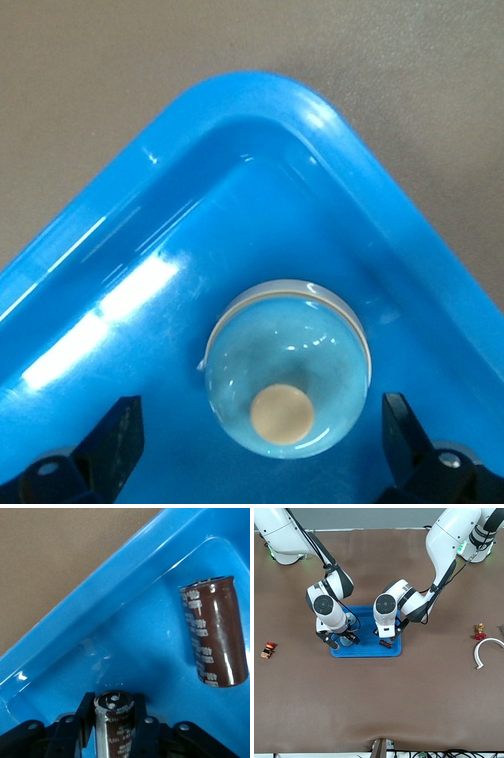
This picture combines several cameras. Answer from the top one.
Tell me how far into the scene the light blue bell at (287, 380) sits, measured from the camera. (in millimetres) Approximately 129 millimetres.
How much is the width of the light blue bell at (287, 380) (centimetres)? Approximately 5.7 centimetres.
